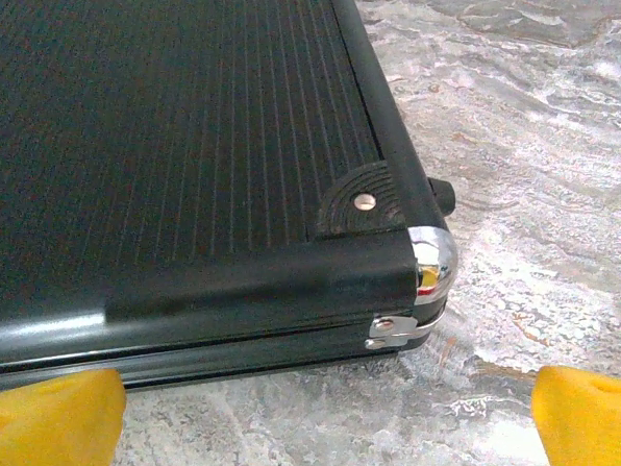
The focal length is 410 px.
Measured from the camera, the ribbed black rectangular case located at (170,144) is 137mm away.
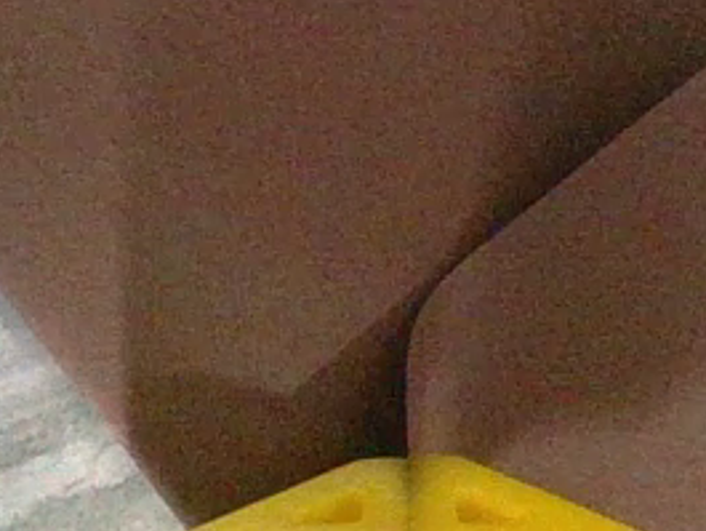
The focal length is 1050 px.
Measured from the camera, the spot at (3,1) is 83mm away.
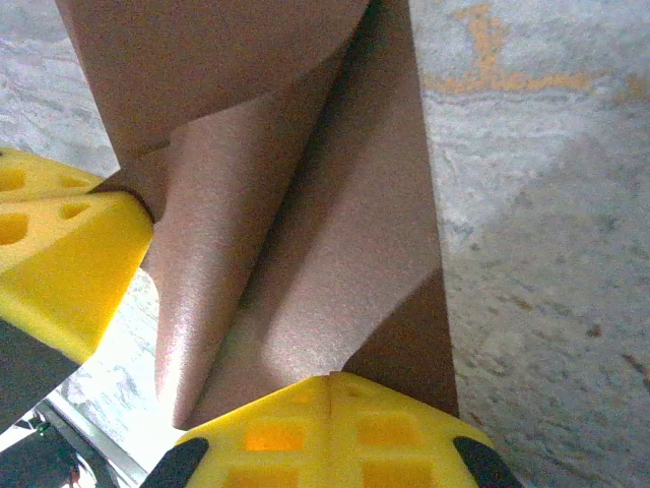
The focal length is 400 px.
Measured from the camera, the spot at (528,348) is 61mm away.
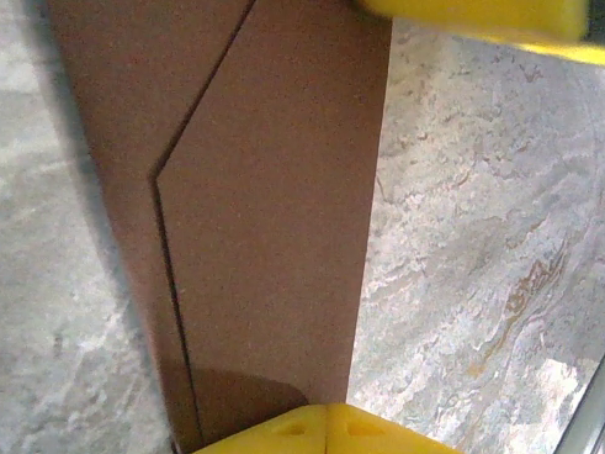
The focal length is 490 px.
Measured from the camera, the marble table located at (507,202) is 142mm away.
